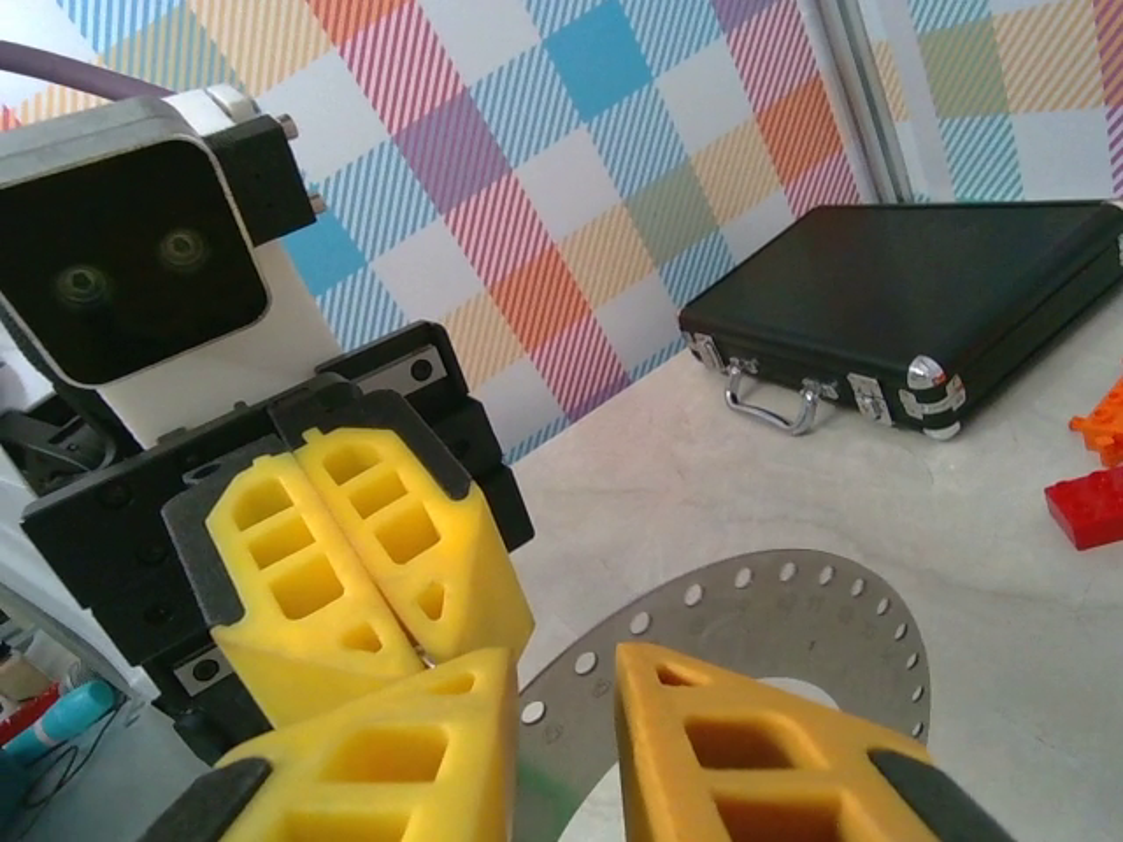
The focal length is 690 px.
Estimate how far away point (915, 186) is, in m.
0.79
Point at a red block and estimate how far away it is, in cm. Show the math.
Position in the image: (1085, 504)
Edge pixels: (1082, 477), (1099, 545)
Size in pixels = √((1099 - 1082)² + (545 - 477)²) = 70 px
Physical size ≈ 3.6 cm
Depth = focal length × physical size / size in pixels = 690 × 3.6 / 70 = 35.5 cm
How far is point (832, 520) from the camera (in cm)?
45.6
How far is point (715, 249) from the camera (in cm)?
79.1
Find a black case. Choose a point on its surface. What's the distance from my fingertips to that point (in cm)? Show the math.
Where the fingertips would meet: at (564, 683), depth ≈ 9.3 cm
Black case: at (895, 311), depth ≈ 49.0 cm
Ahead = object depth - fingertip depth = 49.0 - 9.3 = 39.7 cm
Right of the fingertips ≈ 24.3 cm
Down from the fingertips ≈ -11.5 cm
Total distance = √(ahead² + right² + down²) = √(39.7² + 24.3² + (-11.5)²) = 47.9 cm
